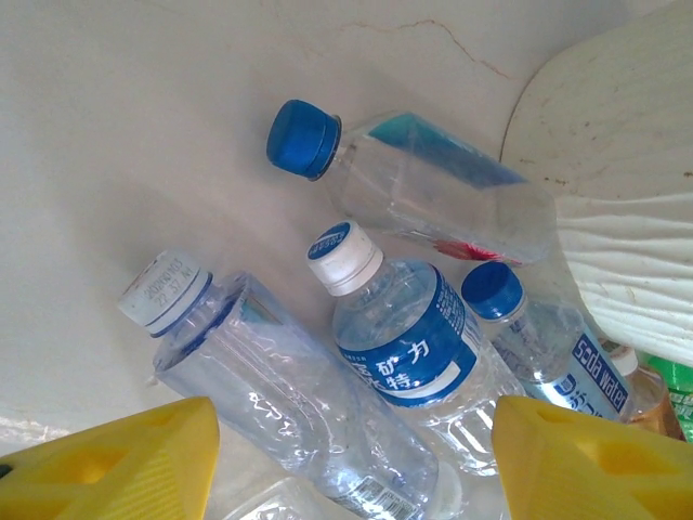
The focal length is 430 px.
### Estimate depth: the surface at 76,91. Report lengths in centimetres. A rough figure will do. Say it as you would aloud.
seventeen centimetres

### Based on this photo, what's the distance between the surface at 275,173 and the surface at 637,31? Report lengths in centimetres. A rough figure will do. Say it as you would aloud.
twenty-two centimetres

### depth from camera for the surface at 637,31
Report lengths in centimetres. A rough figure will do. Say it as you would aloud.
twenty-four centimetres

### In this photo, does the surface at 118,456 lie less than 12 centimetres from the point the shot was taken from? Reply YES or NO.
YES

### depth from camera for the surface at 471,421
Report lengths in centimetres. A rough figure will do. Say it as you would aloud.
twenty-one centimetres

